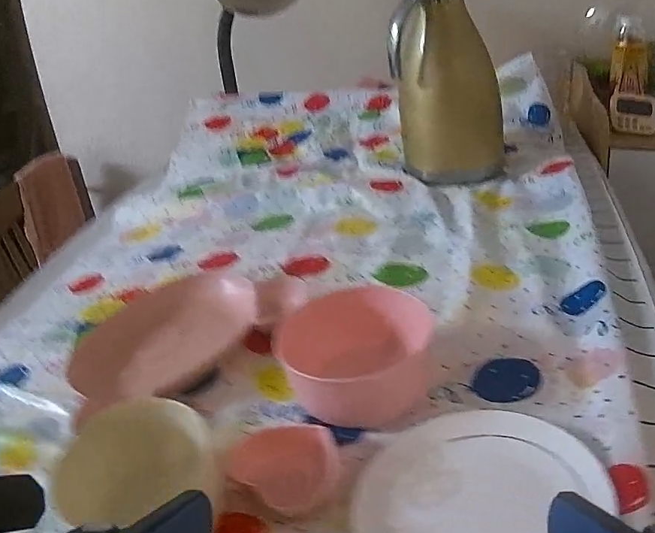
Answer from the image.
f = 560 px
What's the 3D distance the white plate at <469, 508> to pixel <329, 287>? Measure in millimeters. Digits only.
289
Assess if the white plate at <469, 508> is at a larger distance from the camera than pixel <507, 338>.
No.
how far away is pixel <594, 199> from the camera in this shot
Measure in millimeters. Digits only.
640
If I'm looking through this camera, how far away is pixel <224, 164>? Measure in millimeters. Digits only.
933
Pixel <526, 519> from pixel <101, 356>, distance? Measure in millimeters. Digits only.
394
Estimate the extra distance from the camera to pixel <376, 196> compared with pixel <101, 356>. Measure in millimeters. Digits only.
210
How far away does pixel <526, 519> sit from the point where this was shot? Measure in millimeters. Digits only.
287
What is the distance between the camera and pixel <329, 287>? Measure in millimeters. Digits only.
550
